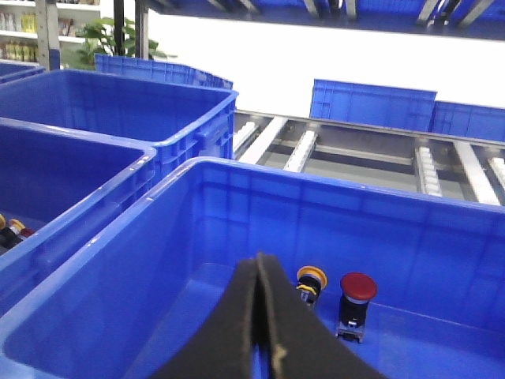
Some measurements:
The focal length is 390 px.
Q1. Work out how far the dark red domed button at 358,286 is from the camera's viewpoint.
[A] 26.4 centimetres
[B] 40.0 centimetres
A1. [B] 40.0 centimetres

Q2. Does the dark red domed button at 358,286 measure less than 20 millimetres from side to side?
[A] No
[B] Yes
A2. [A] No

